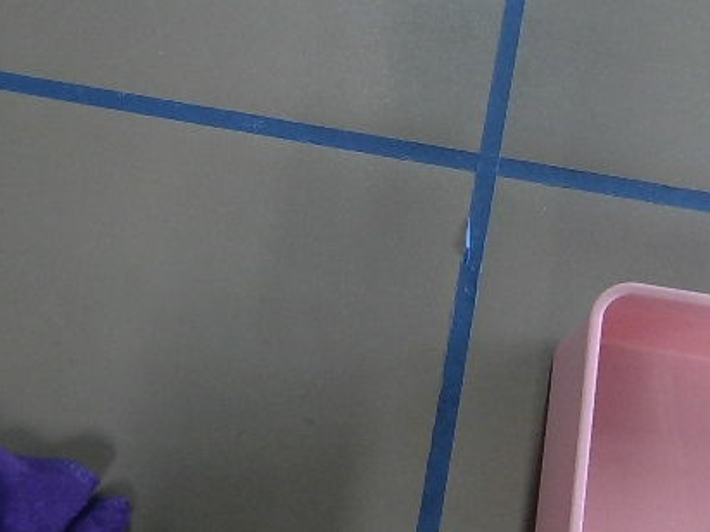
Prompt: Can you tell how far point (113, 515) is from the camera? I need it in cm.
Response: About 36.0 centimetres.

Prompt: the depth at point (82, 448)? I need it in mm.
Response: About 379 millimetres.

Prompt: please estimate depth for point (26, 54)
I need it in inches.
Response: About 16.2 inches.

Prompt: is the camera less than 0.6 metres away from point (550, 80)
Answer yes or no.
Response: Yes.

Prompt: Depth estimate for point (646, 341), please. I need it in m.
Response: About 0.367 metres.

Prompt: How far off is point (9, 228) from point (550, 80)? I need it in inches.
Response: About 11.1 inches.

